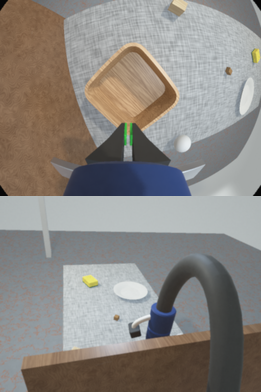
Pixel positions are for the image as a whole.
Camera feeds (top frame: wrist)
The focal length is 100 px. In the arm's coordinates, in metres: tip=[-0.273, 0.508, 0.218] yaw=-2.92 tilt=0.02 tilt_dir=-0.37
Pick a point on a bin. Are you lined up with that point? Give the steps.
Bin: pixel (132, 88)
Going straight down, the gripper lands at: (130, 90)
Offset right in the image ≈ 0.005 m
Offset up in the image ≈ 0.006 m
Image right, in the arm's axes = (cos(yaw), sin(yaw)) = (cos(-2.92), sin(-2.92)) = (-0.976, -0.220)
Image up, in the arm's axes = (-sin(yaw), cos(yaw)) = (0.220, -0.976)
Move = offset right * image right + offset up * image up = 0.005 * (-0.976, -0.220) + 0.006 * (0.220, -0.976) = (-0.004, -0.007) m
Target = tip + move = (-0.273, 0.508) + (-0.004, -0.007) = (-0.277, 0.501) m
Distance to move = sqrt((-0.004)^2 + (-0.007)^2) = 0.008 m
Lined up (within 0.02 m)? 0.008 < 0.02, so yes
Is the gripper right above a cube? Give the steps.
Cube: pixel (178, 7)
Going straight down, the gripper lands at: (130, 90)
Offset right in the image ≈ 0.123 m
Offset up in the image ≈ 0.247 m
Image right, in the arm's axes = (cos(yaw), sin(yaw)) = (cos(-2.92), sin(-2.92)) = (-0.976, -0.220)
Image up, in the arm's axes = (-sin(yaw), cos(yaw)) = (0.220, -0.976)
Move = offset right * image right + offset up * image up = 0.123 * (-0.976, -0.220) + 0.247 * (0.220, -0.976) = (-0.066, -0.268) m
Target = tip + move = (-0.273, 0.508) + (-0.066, -0.268) = (-0.339, 0.240) m
Distance to move = sqrt((-0.066)^2 + (-0.268)^2) = 0.276 m
Lined up (within 0.02 m)? 0.276 >= 0.02, so no
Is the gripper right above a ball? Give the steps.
Ball: pixel (182, 143)
Going straight down, the gripper lands at: (130, 90)
Offset right in the image ≈ 0.178 m
Offset up in the image ≈ -0.163 m
Image right, in the arm's axes = (cos(yaw), sin(yaw)) = (cos(-2.92), sin(-2.92)) = (-0.976, -0.220)
Image up, in the arm's axes = (-sin(yaw), cos(yaw)) = (0.220, -0.976)
Move = offset right * image right + offset up * image up = 0.178 * (-0.976, -0.220) + (-0.163) * (0.220, -0.976) = (-0.210, 0.120) m
Target = tip + move = (-0.273, 0.508) + (-0.210, 0.120) = (-0.483, 0.628) m
Distance to move = sqrt((-0.210)^2 + 0.120^2) = 0.242 m
Lined up (within 0.02 m)? 0.242 >= 0.02, so no
